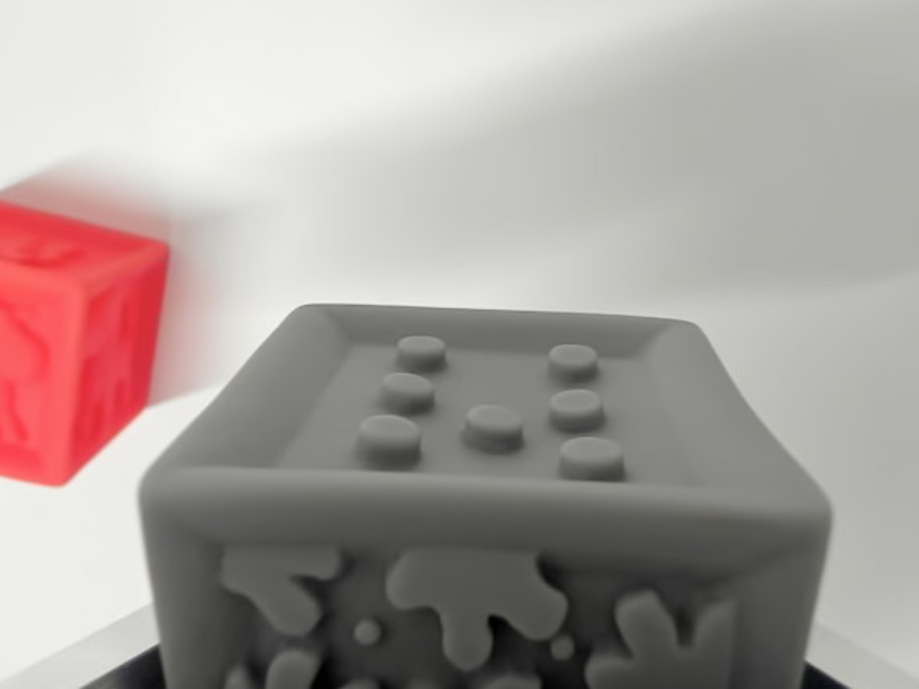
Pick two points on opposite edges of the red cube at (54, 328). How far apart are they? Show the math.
Physical size ≈ 7.6 cm
Opposite edges: (32, 480), (71, 219)
Apparent size = √((71 − 32)² + (480 − 219)²) = 264 px
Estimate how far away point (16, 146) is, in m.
0.229
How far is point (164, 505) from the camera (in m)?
0.069
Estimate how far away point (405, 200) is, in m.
0.233
